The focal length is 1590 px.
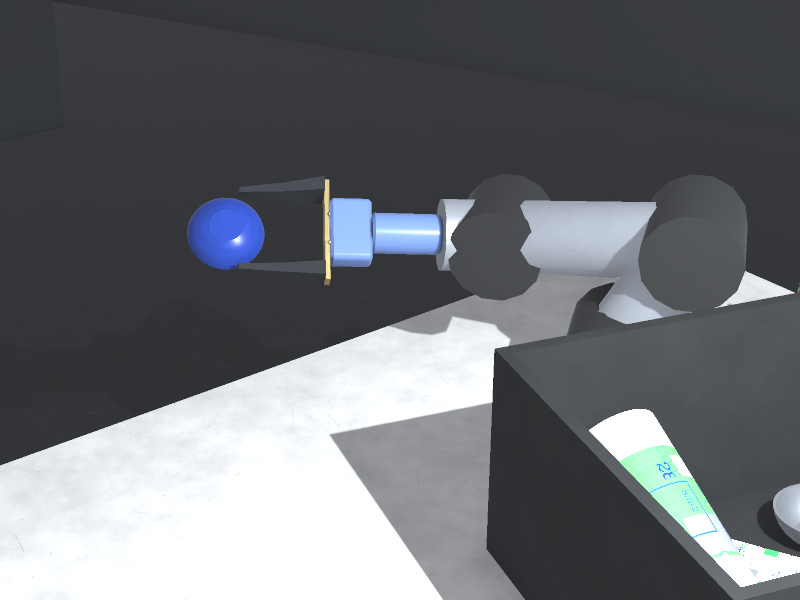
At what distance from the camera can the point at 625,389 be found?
150.4 cm

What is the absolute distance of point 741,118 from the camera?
4.536 m

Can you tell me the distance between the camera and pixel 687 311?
63.10 inches

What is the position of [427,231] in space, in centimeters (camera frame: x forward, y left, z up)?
(174.3, -3.0, 7.5)

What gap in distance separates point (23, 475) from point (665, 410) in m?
0.662

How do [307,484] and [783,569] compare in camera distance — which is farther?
[307,484]

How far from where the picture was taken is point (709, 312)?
4.958 feet

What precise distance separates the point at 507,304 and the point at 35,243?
197.9 centimetres

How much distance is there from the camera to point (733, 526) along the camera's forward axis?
1572 mm

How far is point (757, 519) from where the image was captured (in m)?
1.584

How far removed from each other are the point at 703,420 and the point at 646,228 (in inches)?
8.05

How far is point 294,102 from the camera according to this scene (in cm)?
462.3

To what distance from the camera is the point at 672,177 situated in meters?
4.129

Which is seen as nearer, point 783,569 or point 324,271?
point 783,569

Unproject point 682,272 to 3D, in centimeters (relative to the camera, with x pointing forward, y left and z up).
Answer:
(158.5, -28.2, 2.7)

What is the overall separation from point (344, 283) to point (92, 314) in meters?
0.558

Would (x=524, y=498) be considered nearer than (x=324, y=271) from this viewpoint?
Yes
